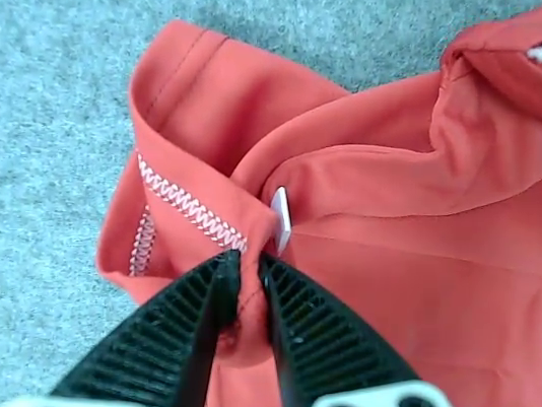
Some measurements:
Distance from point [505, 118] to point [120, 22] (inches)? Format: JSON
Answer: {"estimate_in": 5.2}
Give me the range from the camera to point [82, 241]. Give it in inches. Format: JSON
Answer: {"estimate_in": 7.3}
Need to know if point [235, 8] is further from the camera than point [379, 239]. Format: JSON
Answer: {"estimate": false}
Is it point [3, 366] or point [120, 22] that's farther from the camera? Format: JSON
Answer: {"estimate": "point [3, 366]"}
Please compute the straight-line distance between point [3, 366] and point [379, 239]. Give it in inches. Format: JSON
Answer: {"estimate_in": 7.0}
